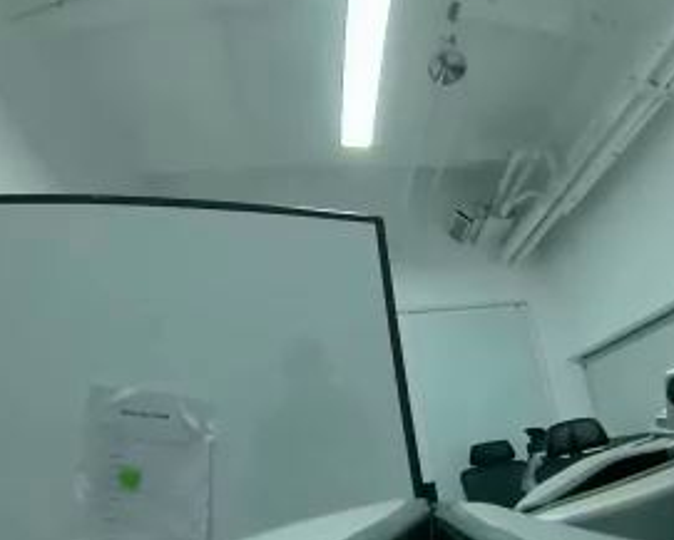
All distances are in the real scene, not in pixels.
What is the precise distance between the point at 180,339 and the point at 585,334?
3.02m

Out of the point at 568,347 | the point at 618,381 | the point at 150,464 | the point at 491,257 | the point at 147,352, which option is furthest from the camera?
the point at 491,257

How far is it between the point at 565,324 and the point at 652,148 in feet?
5.35

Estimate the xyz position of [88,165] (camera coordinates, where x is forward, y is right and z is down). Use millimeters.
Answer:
(2991, -2088, -891)

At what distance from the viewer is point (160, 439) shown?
521 millimetres

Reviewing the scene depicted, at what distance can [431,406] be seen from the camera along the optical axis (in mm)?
2546

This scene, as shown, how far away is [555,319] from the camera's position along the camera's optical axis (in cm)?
291.8

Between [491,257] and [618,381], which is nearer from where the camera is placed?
[618,381]

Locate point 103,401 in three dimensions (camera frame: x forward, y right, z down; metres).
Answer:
(0.531, -0.364, 0.188)

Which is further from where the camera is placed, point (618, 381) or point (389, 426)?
point (618, 381)

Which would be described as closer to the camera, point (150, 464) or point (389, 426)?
point (150, 464)

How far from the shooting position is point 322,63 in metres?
2.36

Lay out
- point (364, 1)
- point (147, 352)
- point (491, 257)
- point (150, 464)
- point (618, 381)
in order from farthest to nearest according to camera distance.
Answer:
point (491, 257) > point (618, 381) > point (364, 1) > point (147, 352) > point (150, 464)

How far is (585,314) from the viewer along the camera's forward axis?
2585 mm

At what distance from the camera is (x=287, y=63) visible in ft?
7.78

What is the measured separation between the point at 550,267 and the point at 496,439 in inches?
65.04

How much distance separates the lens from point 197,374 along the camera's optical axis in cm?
58.2

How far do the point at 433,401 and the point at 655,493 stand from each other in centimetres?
270.6

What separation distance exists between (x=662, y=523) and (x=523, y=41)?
9.005 feet

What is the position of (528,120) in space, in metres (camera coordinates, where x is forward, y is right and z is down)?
(2.556, 1.402, -1.189)

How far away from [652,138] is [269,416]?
280.1 cm

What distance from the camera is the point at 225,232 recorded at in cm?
72.2

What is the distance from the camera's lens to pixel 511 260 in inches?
124.02
